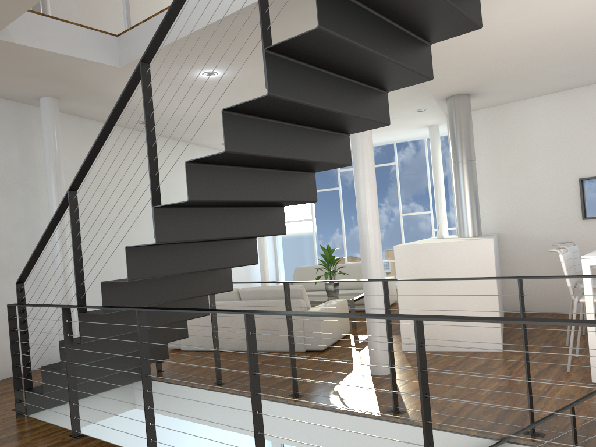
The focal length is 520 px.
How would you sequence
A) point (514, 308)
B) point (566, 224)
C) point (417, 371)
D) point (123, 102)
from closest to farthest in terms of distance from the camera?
point (123, 102)
point (417, 371)
point (566, 224)
point (514, 308)

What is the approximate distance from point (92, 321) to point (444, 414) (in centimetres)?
193

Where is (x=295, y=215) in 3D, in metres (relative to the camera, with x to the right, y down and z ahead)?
(-0.05, -0.39, 9.26)

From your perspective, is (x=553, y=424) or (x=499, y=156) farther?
(x=499, y=156)

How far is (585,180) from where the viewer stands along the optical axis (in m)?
5.08

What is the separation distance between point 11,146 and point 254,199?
3.16 meters

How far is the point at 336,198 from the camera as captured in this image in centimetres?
896

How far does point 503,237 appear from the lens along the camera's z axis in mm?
5528

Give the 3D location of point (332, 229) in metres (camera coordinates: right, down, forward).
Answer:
(0.60, -0.14, 8.99)

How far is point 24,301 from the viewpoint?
3.27m

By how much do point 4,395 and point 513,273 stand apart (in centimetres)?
482

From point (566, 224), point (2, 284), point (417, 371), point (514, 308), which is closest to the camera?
point (417, 371)

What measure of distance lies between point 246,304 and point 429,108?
11.2ft

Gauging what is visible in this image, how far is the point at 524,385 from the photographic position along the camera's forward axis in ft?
9.87

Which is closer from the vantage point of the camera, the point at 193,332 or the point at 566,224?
the point at 193,332

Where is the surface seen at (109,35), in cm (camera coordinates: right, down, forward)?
(-144, -154, 395)

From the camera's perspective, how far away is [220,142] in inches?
285

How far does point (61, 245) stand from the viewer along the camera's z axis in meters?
4.57

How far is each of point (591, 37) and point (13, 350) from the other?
14.4 feet

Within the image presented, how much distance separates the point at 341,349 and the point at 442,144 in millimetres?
4985

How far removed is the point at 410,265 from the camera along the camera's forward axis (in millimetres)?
4082

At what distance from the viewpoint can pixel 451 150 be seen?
4.97 metres

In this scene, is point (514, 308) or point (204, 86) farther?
point (514, 308)
